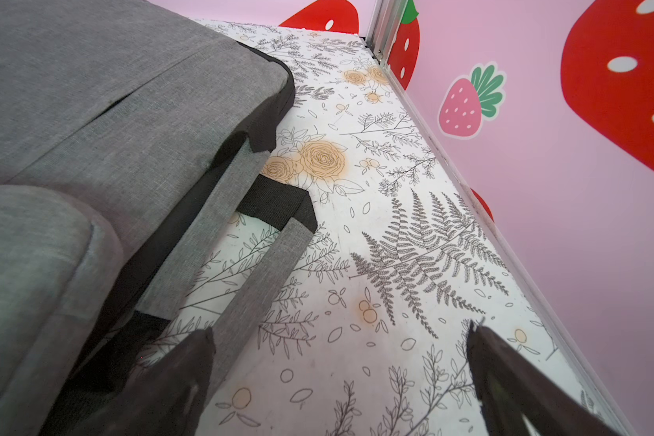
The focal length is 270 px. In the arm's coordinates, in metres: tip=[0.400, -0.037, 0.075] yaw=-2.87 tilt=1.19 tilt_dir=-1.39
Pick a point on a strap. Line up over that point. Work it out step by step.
Strap: at (260, 279)
Going straight down, the gripper lands at: (316, 377)
Error right in the image ≈ -0.037 m
Error up in the image ≈ 0.042 m
Image right, in the arm's axes = (cos(yaw), sin(yaw)) = (cos(-2.87), sin(-2.87)) = (-0.963, -0.268)
Image up, in the arm's axes = (-sin(yaw), cos(yaw)) = (0.268, -0.963)
Move = error right × image right + error up × image up = -0.037 × (-0.963, -0.268) + 0.042 × (0.268, -0.963) = (0.047, -0.031) m
New position = tip + move = (0.400, -0.037) + (0.047, -0.031) = (0.447, -0.068) m
Distance to move = √(0.047² + (-0.031)²) = 0.056 m
Lined up before the move (within 0.02 m)? 0.056 ≥ 0.02, so no
